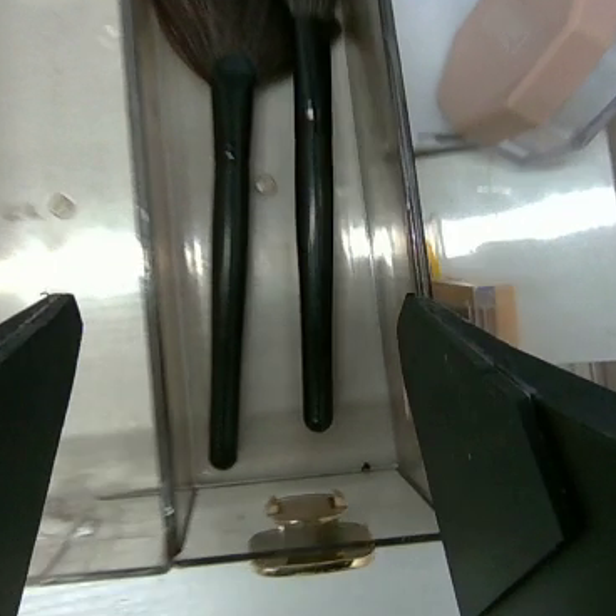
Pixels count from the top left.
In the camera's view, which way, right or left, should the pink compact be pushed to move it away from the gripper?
right
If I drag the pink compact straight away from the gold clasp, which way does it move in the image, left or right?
right
